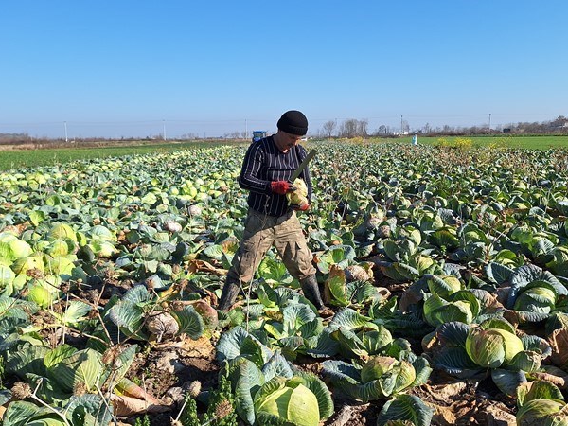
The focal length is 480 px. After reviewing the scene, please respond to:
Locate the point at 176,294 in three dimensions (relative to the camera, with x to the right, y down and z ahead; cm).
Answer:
(-99, 75, 441)

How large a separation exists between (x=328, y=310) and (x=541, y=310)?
5.93 feet

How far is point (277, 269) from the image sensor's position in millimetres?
4908

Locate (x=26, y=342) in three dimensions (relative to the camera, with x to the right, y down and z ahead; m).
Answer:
(-1.58, 0.80, 2.97)

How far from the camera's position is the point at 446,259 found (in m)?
6.03

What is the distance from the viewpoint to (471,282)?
15.6 ft

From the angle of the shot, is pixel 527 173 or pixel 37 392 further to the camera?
pixel 527 173

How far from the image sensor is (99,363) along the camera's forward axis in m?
2.62

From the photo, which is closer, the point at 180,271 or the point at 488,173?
the point at 180,271

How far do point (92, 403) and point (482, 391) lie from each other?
236 cm

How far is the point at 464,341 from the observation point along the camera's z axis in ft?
10.6

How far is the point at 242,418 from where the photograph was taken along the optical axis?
247 centimetres

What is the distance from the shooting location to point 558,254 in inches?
201

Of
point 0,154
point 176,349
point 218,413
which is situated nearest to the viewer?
point 218,413

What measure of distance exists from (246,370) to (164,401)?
637 millimetres

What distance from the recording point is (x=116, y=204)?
28.8ft

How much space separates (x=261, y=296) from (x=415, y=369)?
163cm

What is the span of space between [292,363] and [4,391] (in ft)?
5.75

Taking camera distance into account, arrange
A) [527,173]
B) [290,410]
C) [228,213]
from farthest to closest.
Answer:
[527,173]
[228,213]
[290,410]

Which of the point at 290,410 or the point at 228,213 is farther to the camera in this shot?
the point at 228,213

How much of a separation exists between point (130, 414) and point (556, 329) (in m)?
2.90

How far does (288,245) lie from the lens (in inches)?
171

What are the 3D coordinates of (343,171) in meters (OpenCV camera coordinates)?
(1.90, -1.32, 15.27)
